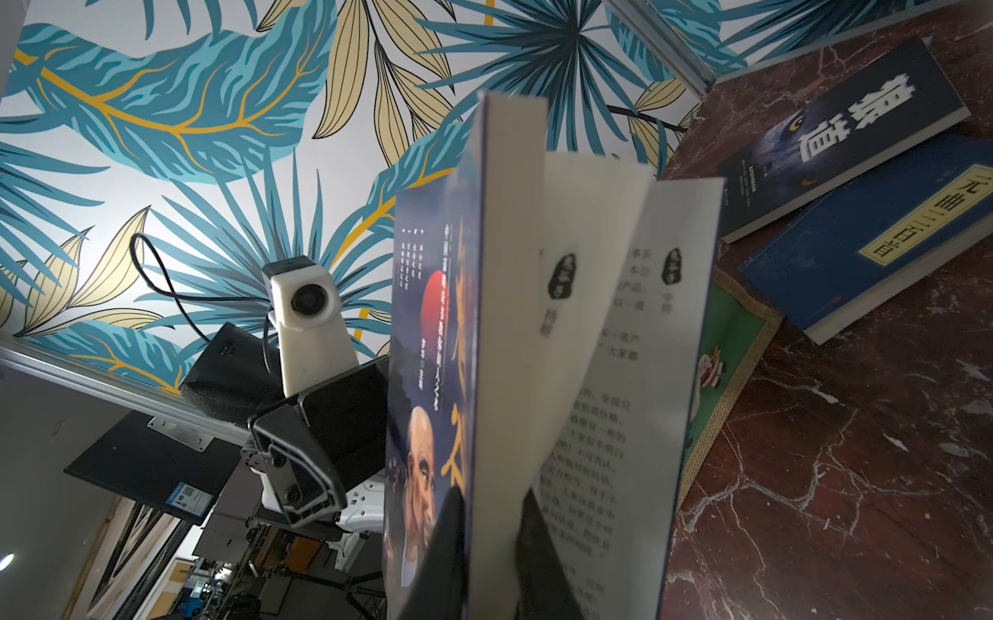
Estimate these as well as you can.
### Would the gripper still be short of the navy book at pixel [901, 242] after advancing 0.34 m in the direction it points?
A) No
B) Yes
A

### How far must the arm move sideways so the gripper is aligned with the navy book at pixel [901, 242]?
A) 0.365 m right
B) 0.365 m left
A

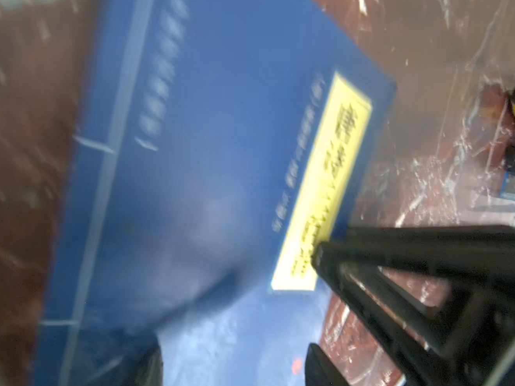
### Would the gripper still be short of the sticker at pixel [341, 128] after advancing 0.04 m in the direction it points?
A) Yes
B) No
A

### How far must the arm move sideways so the gripper is aligned with the sticker at pixel [341, 128]?
A) 0.054 m right
B) 0.054 m left
A

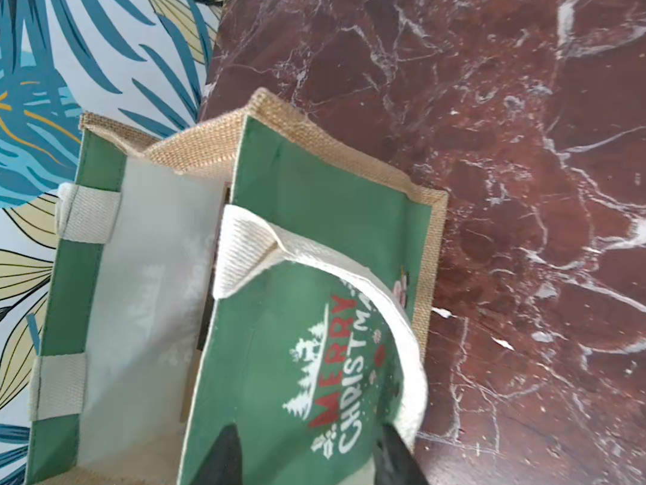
### Would the gripper still be short of the canvas bag at pixel [312, 258] after advancing 0.2 m in the direction it points?
A) Yes
B) No
B

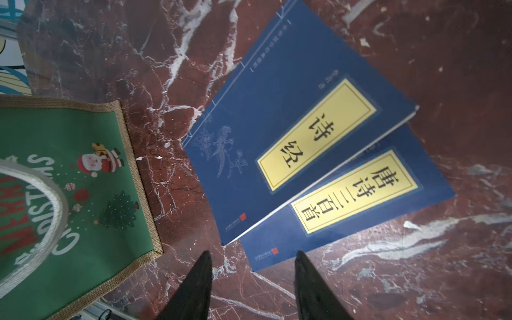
### Would the gripper still be short of the white woven handle at pixel [40, 179] after advancing 0.2 m in the direction it points?
A) No
B) Yes
A

